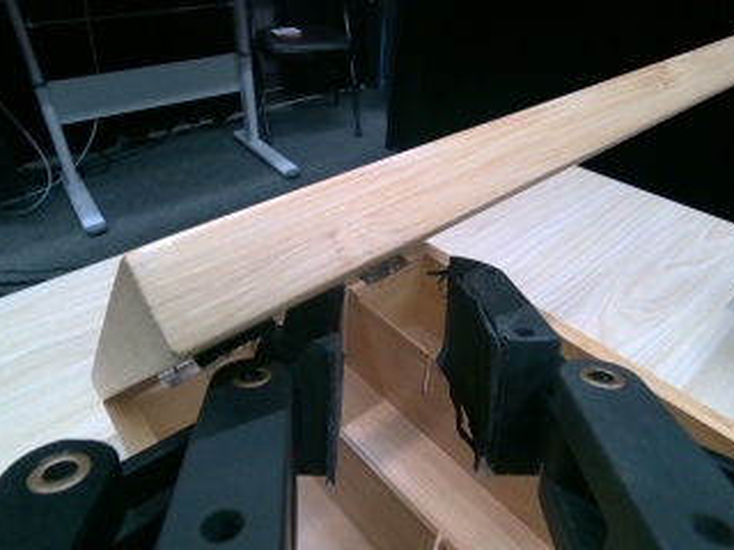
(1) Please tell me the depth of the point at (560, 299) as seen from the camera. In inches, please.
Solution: 17.1 inches
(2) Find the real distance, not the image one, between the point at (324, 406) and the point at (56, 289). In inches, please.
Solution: 17.1 inches
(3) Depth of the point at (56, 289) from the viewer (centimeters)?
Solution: 42.3 centimeters
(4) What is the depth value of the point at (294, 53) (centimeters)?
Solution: 211.7 centimeters
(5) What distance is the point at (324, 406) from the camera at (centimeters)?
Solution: 7.8 centimeters
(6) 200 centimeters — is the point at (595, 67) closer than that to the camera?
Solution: yes
